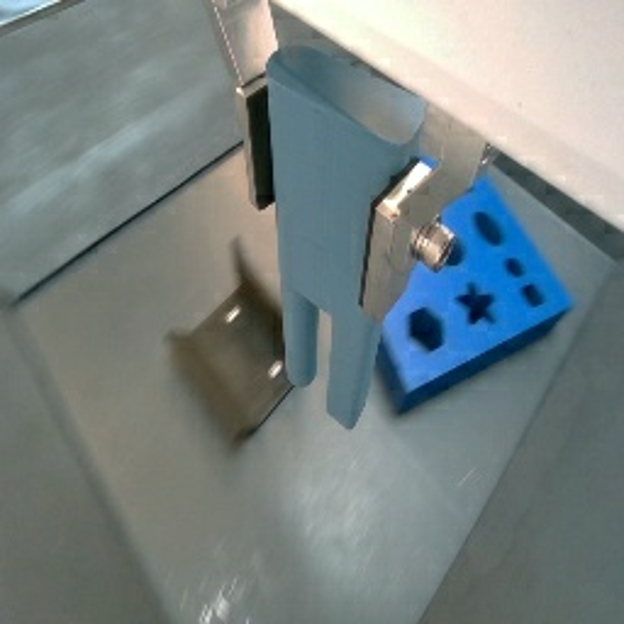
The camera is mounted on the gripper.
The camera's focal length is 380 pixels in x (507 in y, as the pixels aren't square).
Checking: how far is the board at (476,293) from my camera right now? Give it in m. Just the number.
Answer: 0.44
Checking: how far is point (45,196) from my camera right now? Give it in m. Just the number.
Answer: 0.47
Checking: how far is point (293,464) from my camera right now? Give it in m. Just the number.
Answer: 0.40
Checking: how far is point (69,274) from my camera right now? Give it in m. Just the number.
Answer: 0.48
